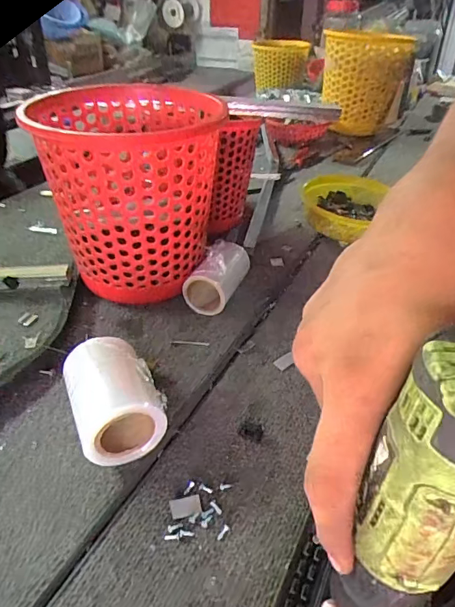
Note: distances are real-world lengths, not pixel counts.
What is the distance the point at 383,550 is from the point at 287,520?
0.731 feet

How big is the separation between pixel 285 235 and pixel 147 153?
1.301 feet

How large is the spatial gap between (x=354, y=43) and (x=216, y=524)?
1168mm

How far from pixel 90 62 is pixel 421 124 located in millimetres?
1145

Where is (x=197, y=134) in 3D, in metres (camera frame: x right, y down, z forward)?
(-0.031, -0.179, 0.482)

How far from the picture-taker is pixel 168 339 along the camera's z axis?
1.875ft

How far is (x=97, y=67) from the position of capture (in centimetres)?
163.9

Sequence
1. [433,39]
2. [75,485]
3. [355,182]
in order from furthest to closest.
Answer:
[433,39], [355,182], [75,485]

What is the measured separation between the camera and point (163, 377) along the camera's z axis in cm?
52.3

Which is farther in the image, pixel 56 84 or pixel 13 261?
pixel 56 84

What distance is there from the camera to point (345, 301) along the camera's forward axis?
0.219 meters

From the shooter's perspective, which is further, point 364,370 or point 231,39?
point 231,39

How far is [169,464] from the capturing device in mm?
433

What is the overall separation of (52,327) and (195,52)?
78.06 inches

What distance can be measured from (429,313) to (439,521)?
80 mm

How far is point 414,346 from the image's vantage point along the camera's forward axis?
0.191m

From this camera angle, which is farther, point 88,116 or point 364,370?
point 88,116

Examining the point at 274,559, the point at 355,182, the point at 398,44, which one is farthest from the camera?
the point at 398,44

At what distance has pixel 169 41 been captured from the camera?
1.924 m

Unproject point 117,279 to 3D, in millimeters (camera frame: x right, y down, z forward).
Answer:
(-141, -31, 583)

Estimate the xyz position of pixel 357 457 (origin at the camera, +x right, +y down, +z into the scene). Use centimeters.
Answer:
(5.6, 6.6, 19.5)

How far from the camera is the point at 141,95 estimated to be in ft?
2.010

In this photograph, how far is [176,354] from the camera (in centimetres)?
55.5
